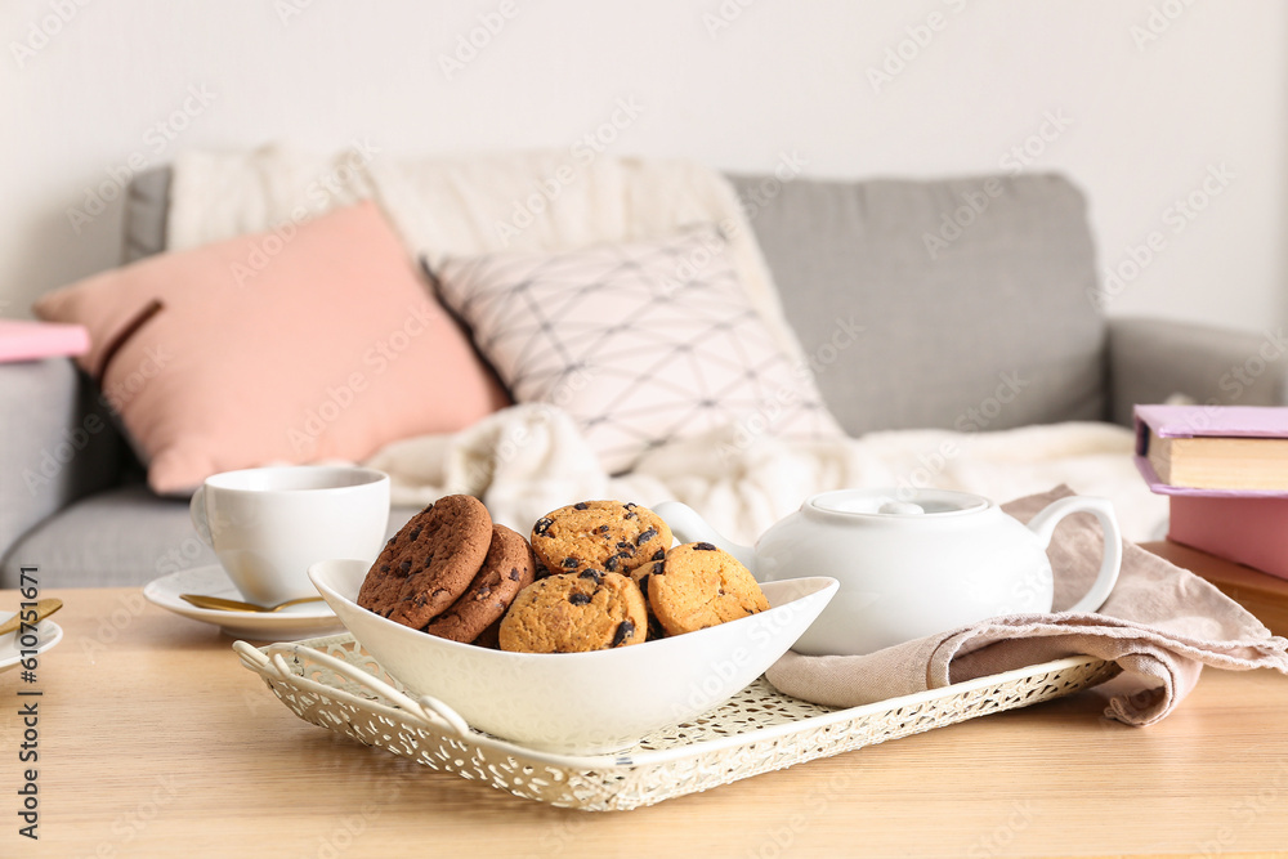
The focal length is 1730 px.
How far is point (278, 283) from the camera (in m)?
1.829
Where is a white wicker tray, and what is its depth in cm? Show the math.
Position in the image: (645, 764)
Edges: (240, 654), (1116, 674)
Size in the image = sqrt((1116 - 240)^2 + (674 - 654)^2) = 876 px
Physical size ≈ 41.3 cm
Distance from the camera = focal length * physical size / size in the image = 1730 * 41.3 / 876 = 81.6 cm
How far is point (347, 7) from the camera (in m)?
2.252
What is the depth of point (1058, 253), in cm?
216.7
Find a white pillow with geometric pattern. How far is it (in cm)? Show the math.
Position in the image: (635, 343)
Edges: (430, 273), (836, 424)
Size in the image = sqrt((836 - 430)^2 + (424 - 273)^2) = 433 px
Physical size ≈ 47.2 cm
Distance from the camera = focal length * physical size / size in the image = 1730 * 47.2 / 433 = 188.6 cm
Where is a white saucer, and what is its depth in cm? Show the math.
Position in the image: (238, 621)
Edges: (148, 585), (339, 631)
Size in the image = sqrt((339 - 148)^2 + (631 - 585)^2) = 196 px
Physical size ≈ 11.5 cm
Distance from the camera = focal length * physical size / size in the image = 1730 * 11.5 / 196 = 101.5 cm
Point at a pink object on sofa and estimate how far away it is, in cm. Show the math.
Position in the image: (276, 349)
Edges: (40, 314), (469, 349)
Size in the image = sqrt((469 - 40)^2 + (349 - 314)^2) = 430 px
Physical size ≈ 44.8 cm
Distance from the camera = focal length * physical size / size in the image = 1730 * 44.8 / 430 = 180.2 cm
